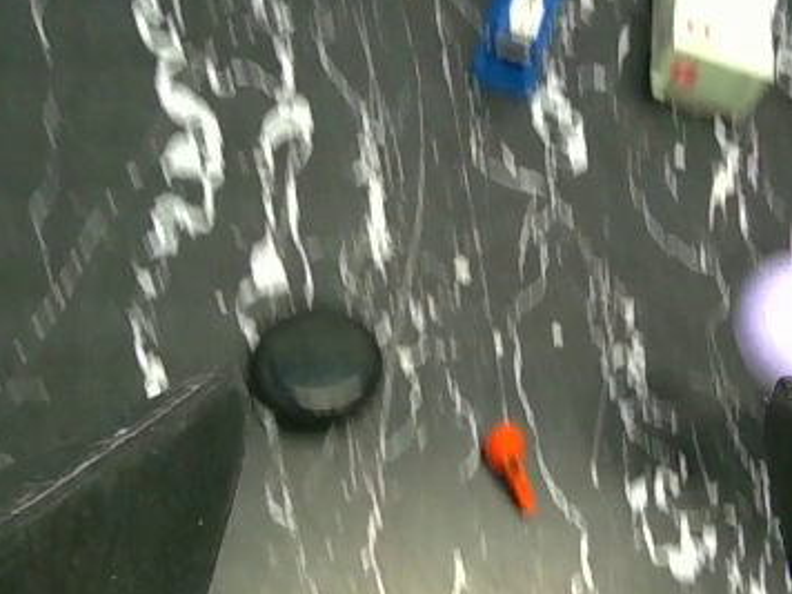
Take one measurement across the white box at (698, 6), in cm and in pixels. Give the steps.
Real size ~ 6.3 cm
Opposite edges: (652, 5), (772, 10)
Size in the image = sqrt((772 - 652)**2 + (10 - 5)**2) = 120 px
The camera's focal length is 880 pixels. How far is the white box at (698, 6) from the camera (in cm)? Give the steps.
Distance = focal length * real size / size in the image = 880 * 6.3 / 120 = 46.2 cm
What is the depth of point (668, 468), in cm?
35.8
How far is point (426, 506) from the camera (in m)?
0.323
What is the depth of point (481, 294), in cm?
37.1
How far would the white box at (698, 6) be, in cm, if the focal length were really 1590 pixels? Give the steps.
Distance = focal length * real size / size in the image = 1590 * 6.3 / 120 = 83.5 cm
